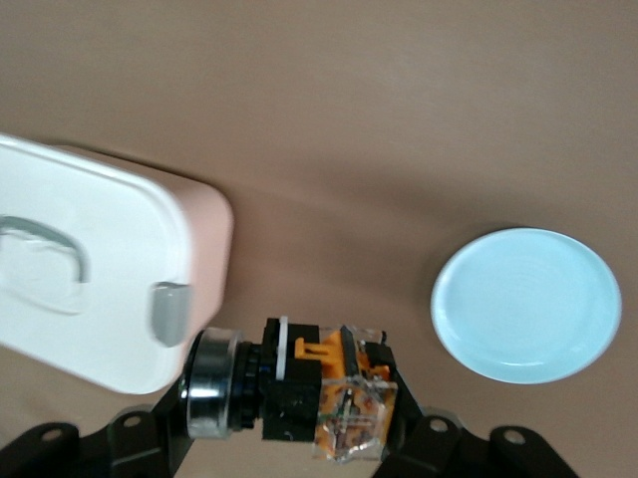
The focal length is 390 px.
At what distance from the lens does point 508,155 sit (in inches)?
15.49

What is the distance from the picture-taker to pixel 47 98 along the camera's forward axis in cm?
51.5

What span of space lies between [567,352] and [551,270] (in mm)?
96

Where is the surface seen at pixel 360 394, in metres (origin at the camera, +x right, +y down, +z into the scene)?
(0.012, 0.046, 0.115)

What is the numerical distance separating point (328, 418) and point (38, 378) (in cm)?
77.6

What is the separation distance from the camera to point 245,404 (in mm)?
116

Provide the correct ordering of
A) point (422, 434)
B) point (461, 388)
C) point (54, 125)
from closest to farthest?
point (422, 434)
point (461, 388)
point (54, 125)

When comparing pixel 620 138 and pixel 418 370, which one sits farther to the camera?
pixel 418 370

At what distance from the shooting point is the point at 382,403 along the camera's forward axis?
118mm

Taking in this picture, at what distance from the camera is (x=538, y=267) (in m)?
0.414

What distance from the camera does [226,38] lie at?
433 millimetres

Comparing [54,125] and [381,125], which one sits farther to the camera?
[54,125]

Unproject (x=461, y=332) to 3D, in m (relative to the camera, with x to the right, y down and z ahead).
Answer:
(0.165, 0.108, 0.454)

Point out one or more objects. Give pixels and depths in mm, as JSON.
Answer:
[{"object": "orange switch", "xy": [342, 409], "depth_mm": 116}, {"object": "box", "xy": [91, 289], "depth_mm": 393}]

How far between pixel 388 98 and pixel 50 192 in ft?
1.163

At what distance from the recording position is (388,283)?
464mm

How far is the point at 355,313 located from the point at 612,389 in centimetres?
30.1

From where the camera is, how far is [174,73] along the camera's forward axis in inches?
18.09
